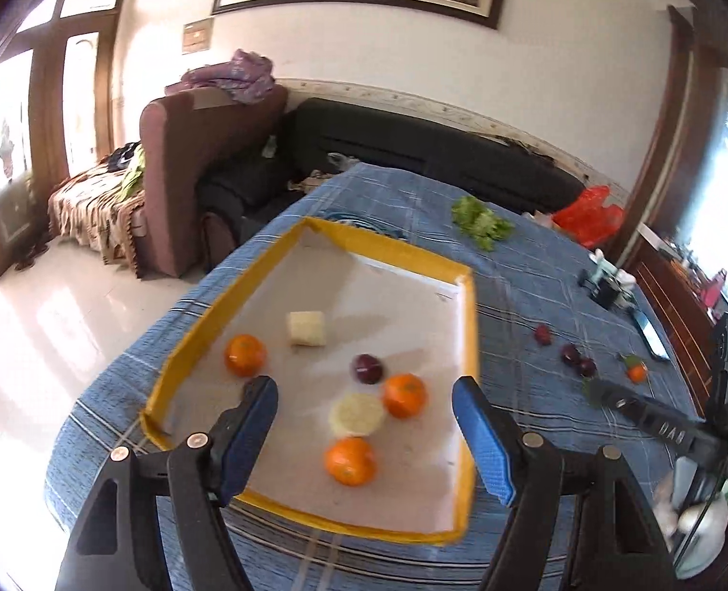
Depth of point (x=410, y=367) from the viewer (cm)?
27.8 cm
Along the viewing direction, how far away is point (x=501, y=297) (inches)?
15.7 in
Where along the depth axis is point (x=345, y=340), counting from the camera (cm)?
28.8 cm
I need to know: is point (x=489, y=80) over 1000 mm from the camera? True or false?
true
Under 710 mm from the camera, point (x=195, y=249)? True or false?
false
